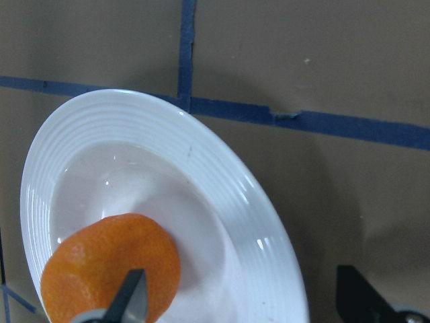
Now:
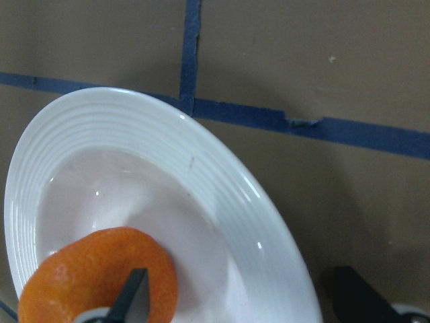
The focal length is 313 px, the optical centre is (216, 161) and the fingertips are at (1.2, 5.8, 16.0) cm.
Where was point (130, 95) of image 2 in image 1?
[134, 96]
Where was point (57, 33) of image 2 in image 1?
[65, 41]
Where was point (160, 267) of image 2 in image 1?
[164, 247]
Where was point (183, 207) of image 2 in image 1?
[184, 194]
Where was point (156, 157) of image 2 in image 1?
[159, 149]
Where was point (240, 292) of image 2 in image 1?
[236, 267]
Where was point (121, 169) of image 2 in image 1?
[127, 161]
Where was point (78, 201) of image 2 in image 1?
[88, 191]
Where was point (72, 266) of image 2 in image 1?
[88, 244]
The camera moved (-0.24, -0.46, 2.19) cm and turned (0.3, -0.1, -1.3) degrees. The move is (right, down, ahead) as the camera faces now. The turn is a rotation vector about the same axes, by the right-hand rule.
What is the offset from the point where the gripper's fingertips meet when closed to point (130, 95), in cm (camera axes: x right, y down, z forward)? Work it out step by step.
Same point in image 1: (134, 96)
Lens distortion: small
Without the rotation = (134, 96) rotated by (-0.3, 0.1, 1.3) degrees = (136, 96)
Parallax in x = 136 − 130 = 6 px, too small to triangulate
Depth by eye ≈ 14.1 cm
Right of the camera = (x − centre x) × depth / focal length = (130 − 216) × 14.1 / 313 = -3.9 cm
Down from the camera = (y − centre y) × depth / focal length = (95 − 161) × 14.1 / 313 = -3.0 cm
Offset = (right, down, depth) − fingertips = (-3.9, -3.0, 14.1) − (1.2, 5.8, 16.0) = (-5.1, -8.8, -1.9) cm
Is that point where the fingertips would close? no
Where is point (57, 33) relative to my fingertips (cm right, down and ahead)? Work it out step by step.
Same point in image 1: (65, 41)
Lens distortion: small
Without the rotation = (65, 41) rotated by (-0.3, 0.1, 1.3) degrees = (69, 40)
Parallax in x = 69 − 57 = 12 px
Pixels from centre = 69 − 216 = -147 px
Depth = (focal length × move right − pixels from centre × move ahead) / parallax = (313 × (-0.24) − (-147) × 2.19) / 12 = (-75.12 − (-321.93)) / 12 = 246.81 / 12 = 20.6 cm
Right of the camera = (x − centre x) × depth / focal length = (57 − 216) × 20.6 / 313 = -10.5 cm
Down from the camera = (y − centre y) × depth / focal length = (33 − 161) × 20.6 / 313 = -8.4 cm
Offset = (right, down, depth) − fingertips = (-10.5, -8.4, 20.6) − (1.2, 5.8, 16.0) = (-11.7, -14.2, 4.6) cm
Is that point where the fingertips would close? no
